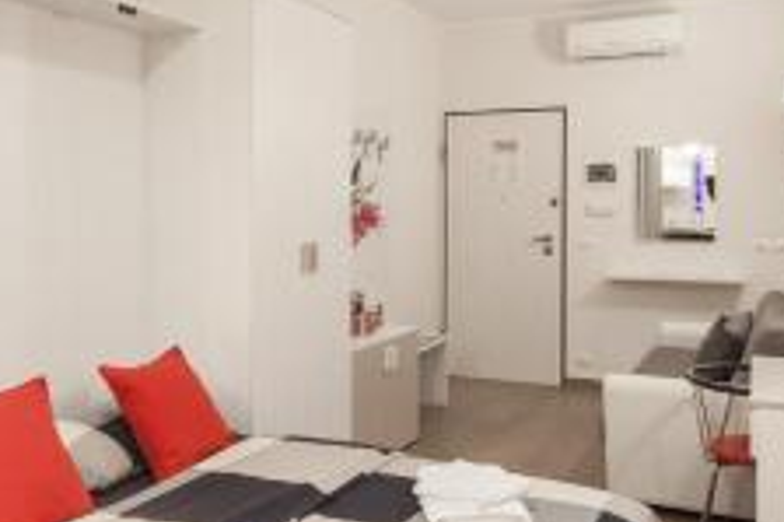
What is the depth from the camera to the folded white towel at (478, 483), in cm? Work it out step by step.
Opposite edges: (415, 478), (527, 483)
True size across the view ≈ 31.2 cm
Apparent size = √((527 - 415)² + (483 - 478)²) = 112 px
Focal length ≈ 880 px
Depth = focal length · true size / apparent size = 880 · 31.2 / 112 = 245.1 cm
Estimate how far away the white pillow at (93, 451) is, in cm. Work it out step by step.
Opposite edges: (70, 419), (105, 490)
True size across the view ≈ 24.6 cm
Apparent size = √((105 - 70)² + (490 - 419)²) = 79 px
Depth = focal length · true size / apparent size = 880 · 24.6 / 79 = 274.0 cm
